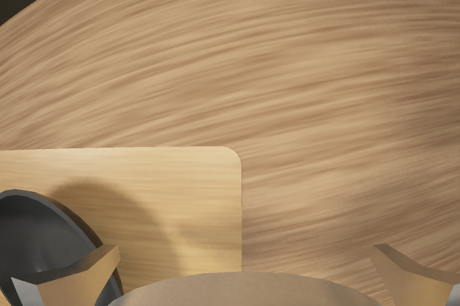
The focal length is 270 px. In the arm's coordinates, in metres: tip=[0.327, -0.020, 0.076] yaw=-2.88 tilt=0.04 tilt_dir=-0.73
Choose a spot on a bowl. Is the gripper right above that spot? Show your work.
Bowl: pixel (37, 242)
Spot straight below the gripper: (246, 229)
Gap right in the image ~ -0.133 m
Gap up in the image ~ -0.017 m
Image right, in the arm's axes = (cos(yaw), sin(yaw)) = (cos(-2.88), sin(-2.88)) = (-0.966, -0.259)
Image up, in the arm's axes = (-sin(yaw), cos(yaw)) = (0.259, -0.966)
Move = gap right * image right + gap up * image up = -0.133 * (-0.966, -0.259) + (-0.017) * (0.259, -0.966) = (0.124, 0.051) m
New position = tip + move = (0.327, -0.020) + (0.124, 0.051) = (0.451, 0.031) m
Distance to move = sqrt(0.124**2 + 0.051**2) = 0.134 m
Lined up (within 0.02 m)? 0.134 >= 0.02, so no
